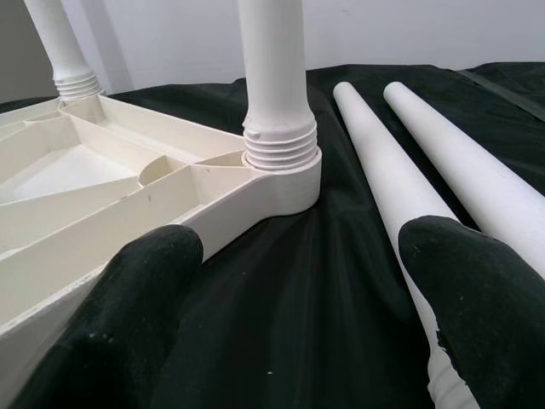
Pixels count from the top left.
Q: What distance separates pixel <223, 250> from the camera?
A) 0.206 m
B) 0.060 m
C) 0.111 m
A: A
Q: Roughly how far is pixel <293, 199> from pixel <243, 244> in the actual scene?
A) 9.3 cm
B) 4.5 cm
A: B
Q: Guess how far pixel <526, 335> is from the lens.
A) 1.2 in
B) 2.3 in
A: B
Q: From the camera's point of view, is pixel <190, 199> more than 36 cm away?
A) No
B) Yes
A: A
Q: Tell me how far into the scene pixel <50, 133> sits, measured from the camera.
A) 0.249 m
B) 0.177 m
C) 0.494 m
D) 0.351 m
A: D
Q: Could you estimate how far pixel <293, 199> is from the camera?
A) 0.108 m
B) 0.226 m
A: B
